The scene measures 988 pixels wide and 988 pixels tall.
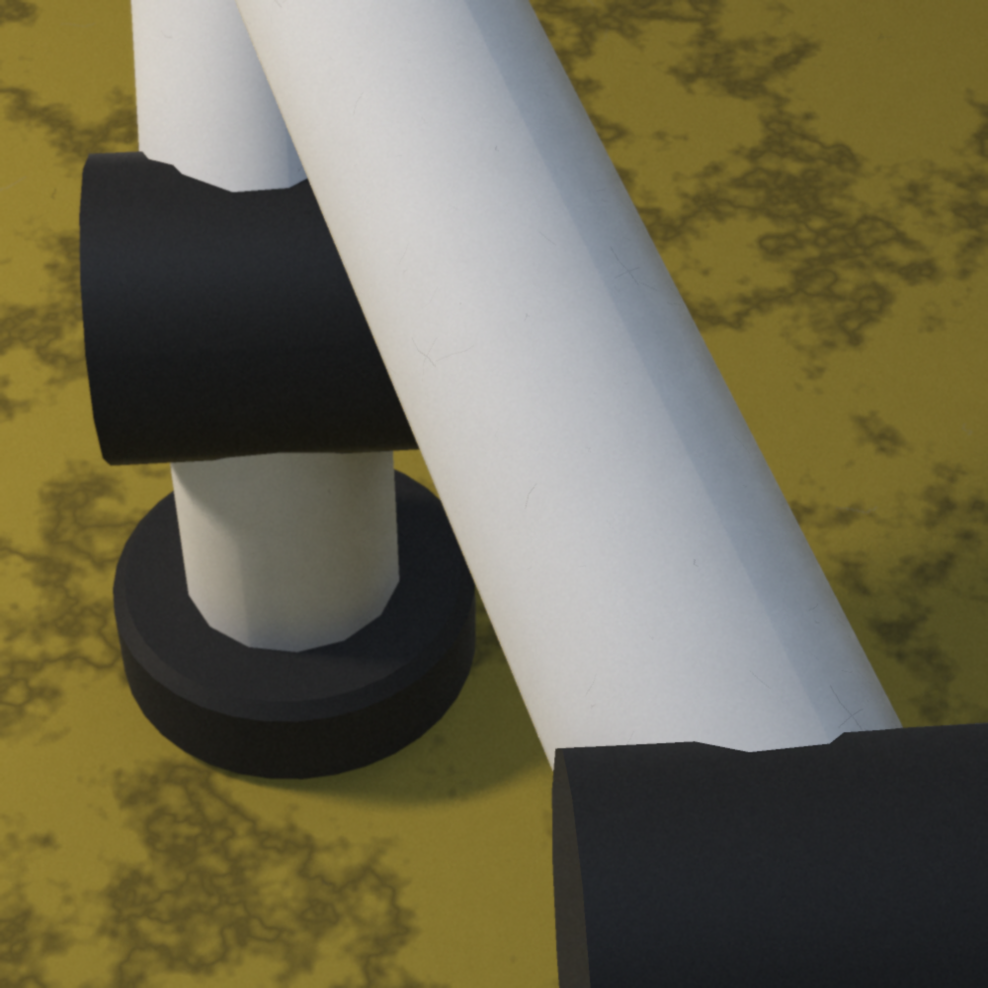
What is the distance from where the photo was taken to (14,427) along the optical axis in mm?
810

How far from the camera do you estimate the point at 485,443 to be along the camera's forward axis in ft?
1.55

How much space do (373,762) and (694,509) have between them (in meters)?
0.28

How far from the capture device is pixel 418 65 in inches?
20.41

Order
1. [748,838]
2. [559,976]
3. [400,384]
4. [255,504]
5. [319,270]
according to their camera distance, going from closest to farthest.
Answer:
[748,838] < [559,976] < [400,384] < [319,270] < [255,504]

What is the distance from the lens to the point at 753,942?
1.283ft

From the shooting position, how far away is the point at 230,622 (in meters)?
0.70

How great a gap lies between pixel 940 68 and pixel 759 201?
111 millimetres

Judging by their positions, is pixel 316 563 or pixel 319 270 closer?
pixel 319 270

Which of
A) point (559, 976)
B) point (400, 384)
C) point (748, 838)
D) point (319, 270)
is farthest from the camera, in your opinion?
point (319, 270)

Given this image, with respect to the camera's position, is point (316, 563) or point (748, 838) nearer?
point (748, 838)

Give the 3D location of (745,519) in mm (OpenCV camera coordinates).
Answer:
(47, 5, 453)

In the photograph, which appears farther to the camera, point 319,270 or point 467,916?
point 467,916

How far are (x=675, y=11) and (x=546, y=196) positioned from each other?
49.7 centimetres

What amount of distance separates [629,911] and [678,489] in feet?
0.30

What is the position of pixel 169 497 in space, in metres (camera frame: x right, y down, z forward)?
(-0.099, 0.001, 0.739)

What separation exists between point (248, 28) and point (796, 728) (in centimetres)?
23.7

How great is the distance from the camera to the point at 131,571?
2.357ft

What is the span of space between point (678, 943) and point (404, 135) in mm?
196

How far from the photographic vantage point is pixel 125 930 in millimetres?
674

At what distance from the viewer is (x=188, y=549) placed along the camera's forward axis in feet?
2.27

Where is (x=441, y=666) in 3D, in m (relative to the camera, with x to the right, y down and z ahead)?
(-0.015, 0.050, 0.703)

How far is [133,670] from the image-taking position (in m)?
0.71
